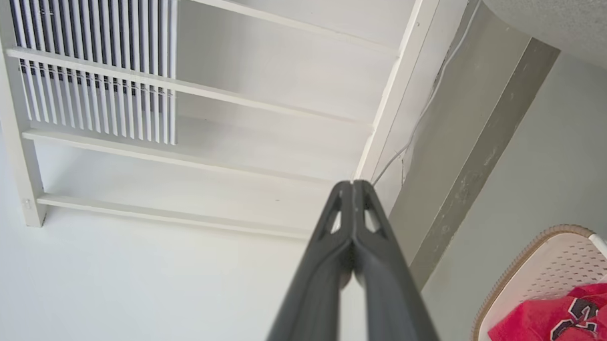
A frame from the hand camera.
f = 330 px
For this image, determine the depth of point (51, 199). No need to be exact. Its depth is about 38 inches.
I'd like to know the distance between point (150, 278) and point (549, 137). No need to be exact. roughly 41 inches
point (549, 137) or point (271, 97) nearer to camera The nearer one is point (549, 137).
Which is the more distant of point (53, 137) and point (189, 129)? Point (189, 129) is deeper.
